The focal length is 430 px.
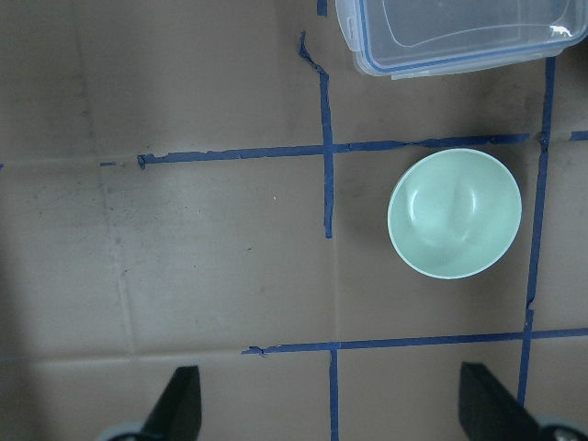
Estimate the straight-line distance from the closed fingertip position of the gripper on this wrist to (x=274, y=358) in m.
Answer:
0.374

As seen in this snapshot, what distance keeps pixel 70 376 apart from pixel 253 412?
225mm

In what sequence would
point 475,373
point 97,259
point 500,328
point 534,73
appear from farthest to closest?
point 500,328 → point 97,259 → point 534,73 → point 475,373

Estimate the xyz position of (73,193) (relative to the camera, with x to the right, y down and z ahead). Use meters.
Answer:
(-0.242, -0.031, 0.464)

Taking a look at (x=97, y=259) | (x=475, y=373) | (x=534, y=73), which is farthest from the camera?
(x=97, y=259)

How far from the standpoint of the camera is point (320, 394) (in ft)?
1.740

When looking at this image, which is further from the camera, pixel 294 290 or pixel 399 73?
pixel 294 290

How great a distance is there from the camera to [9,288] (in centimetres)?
47.7

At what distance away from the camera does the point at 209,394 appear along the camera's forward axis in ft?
1.718

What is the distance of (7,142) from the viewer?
451mm

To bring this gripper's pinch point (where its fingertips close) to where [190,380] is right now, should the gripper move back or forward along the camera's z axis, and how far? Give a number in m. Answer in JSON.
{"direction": "back", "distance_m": 0.027}

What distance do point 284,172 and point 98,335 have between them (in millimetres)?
291

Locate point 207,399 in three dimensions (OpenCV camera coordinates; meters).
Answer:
(-0.108, 0.218, 0.524)

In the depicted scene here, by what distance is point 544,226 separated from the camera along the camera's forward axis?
48.3 centimetres

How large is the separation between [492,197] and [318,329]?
24.5cm

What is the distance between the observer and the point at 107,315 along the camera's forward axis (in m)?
0.495

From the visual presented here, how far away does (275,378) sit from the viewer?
523mm

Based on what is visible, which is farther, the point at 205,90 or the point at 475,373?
the point at 205,90

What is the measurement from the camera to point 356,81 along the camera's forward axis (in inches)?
17.43

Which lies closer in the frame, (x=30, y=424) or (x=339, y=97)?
(x=339, y=97)

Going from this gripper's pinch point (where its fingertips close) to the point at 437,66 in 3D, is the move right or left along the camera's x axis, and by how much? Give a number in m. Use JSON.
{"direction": "right", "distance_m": 0.109}

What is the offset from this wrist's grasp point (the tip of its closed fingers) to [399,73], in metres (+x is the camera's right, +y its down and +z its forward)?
(0.079, -0.187, 0.213)

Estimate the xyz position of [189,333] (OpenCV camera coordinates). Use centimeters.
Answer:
(-12.5, 13.2, 50.4)

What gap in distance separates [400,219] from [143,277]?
294mm

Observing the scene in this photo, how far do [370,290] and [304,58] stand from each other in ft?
0.878

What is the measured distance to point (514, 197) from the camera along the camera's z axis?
0.423 metres

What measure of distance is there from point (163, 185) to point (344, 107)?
21.1 cm
